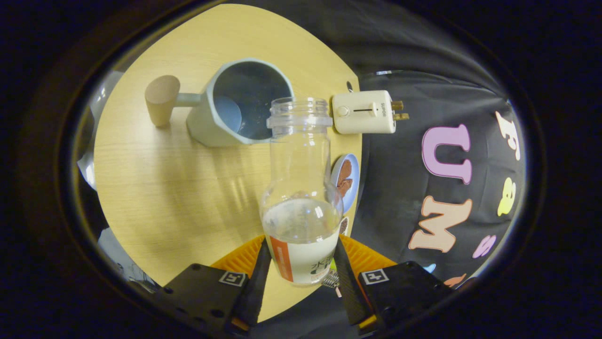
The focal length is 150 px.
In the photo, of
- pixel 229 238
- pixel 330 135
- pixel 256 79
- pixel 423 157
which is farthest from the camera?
pixel 423 157

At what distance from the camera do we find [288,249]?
0.10 m

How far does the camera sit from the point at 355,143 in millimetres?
538

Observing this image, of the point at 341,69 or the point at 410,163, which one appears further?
the point at 410,163

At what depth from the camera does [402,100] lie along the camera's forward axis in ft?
2.01

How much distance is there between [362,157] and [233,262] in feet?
2.70

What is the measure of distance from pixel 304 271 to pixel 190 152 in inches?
7.83

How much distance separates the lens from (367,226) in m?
0.76

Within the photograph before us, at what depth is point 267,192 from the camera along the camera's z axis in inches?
4.01

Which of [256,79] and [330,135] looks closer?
[256,79]

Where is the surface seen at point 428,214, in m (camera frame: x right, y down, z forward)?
(0.604, 0.216, 0.543)

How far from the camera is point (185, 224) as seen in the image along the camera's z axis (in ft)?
0.51

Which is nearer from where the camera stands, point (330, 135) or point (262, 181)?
point (262, 181)

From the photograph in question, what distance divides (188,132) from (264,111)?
0.10 metres

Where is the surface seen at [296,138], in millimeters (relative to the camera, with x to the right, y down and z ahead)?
(-5, -25, 86)

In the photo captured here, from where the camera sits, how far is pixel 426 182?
0.56 metres

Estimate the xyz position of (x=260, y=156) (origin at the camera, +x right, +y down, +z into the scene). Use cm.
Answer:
(-7.3, -3.8, 24.8)

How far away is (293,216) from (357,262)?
61mm

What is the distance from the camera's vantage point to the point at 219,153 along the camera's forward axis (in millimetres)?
192

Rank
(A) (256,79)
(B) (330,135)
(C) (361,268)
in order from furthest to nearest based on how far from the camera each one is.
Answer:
1. (B) (330,135)
2. (A) (256,79)
3. (C) (361,268)

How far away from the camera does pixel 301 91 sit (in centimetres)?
29.6

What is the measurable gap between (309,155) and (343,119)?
13.09 inches
